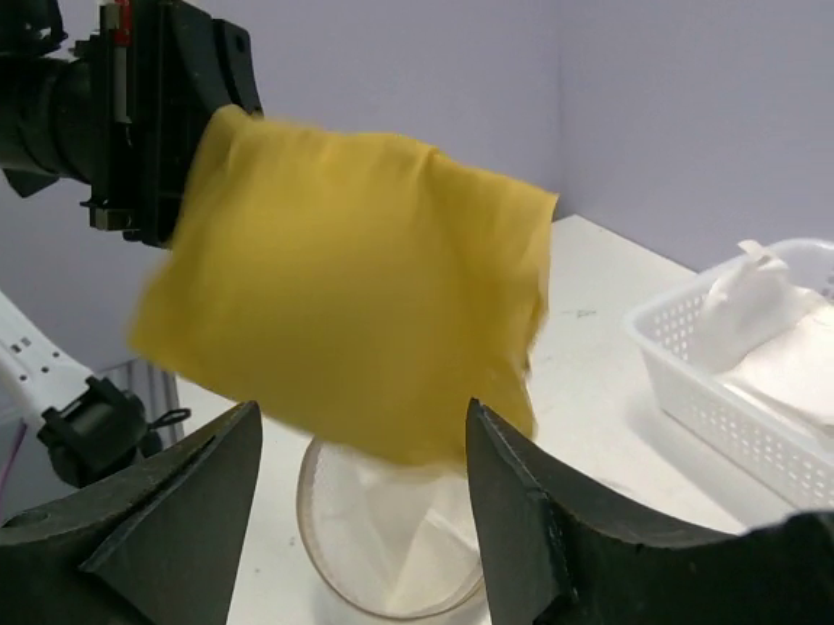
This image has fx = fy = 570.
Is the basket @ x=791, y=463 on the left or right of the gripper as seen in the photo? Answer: right
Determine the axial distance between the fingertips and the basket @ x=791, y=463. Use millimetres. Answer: 129
